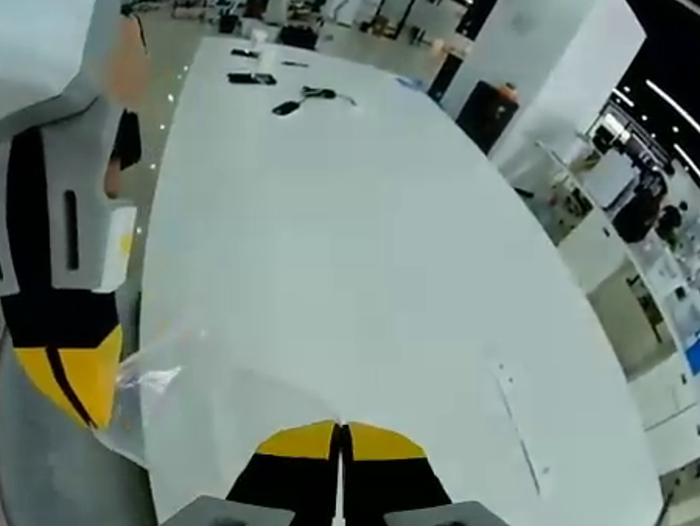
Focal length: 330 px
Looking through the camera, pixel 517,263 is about 0.823m away.
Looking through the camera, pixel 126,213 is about 0.095m away.
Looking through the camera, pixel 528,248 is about 0.912m away.
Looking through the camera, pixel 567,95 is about 2.219m away.
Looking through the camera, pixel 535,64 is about 2.158m away.
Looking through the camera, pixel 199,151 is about 0.635m away.
